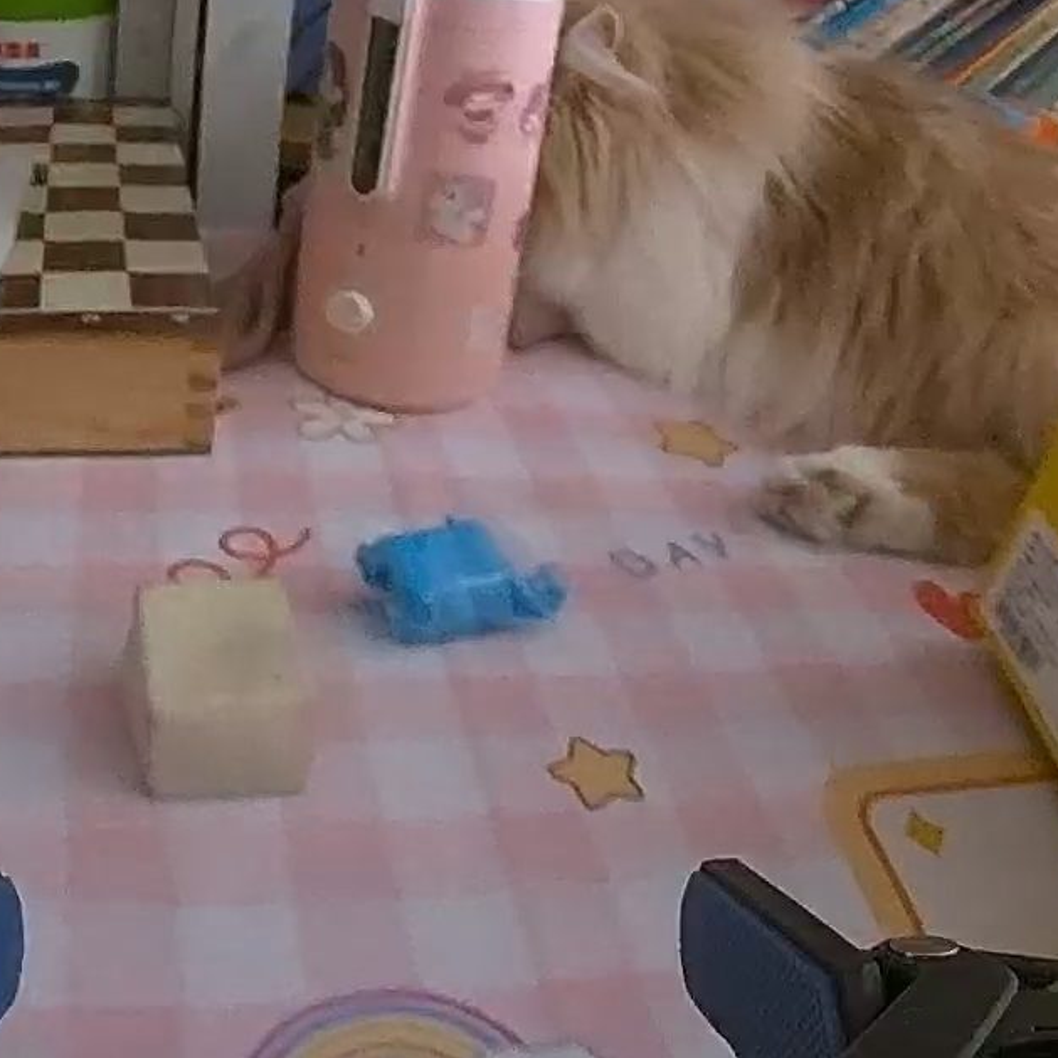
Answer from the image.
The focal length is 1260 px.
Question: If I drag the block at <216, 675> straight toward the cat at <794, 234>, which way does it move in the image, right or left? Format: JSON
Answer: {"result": "right"}

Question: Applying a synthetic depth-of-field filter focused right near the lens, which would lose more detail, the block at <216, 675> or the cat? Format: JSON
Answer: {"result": "the cat"}

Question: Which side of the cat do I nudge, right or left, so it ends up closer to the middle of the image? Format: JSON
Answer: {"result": "right"}

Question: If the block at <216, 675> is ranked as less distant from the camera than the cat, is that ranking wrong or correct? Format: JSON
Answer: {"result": "correct"}

